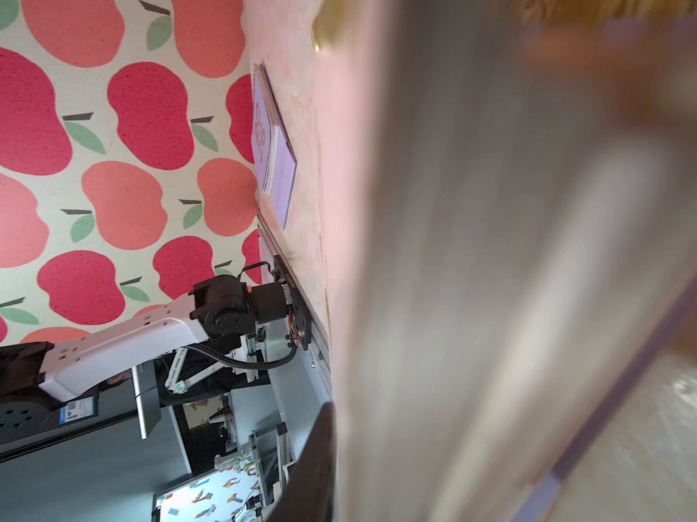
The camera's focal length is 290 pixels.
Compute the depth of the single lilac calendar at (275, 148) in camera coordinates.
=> Around 45.7 centimeters
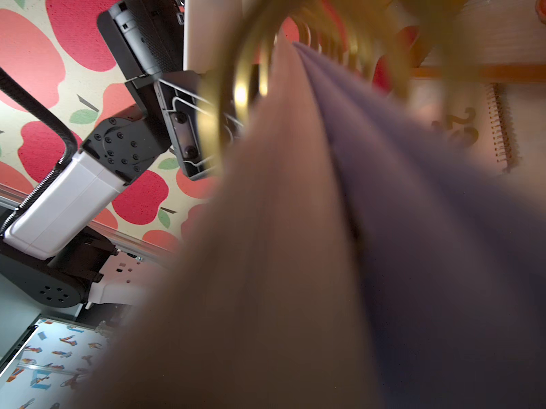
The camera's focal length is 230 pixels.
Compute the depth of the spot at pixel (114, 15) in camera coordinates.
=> Around 18.7 centimeters
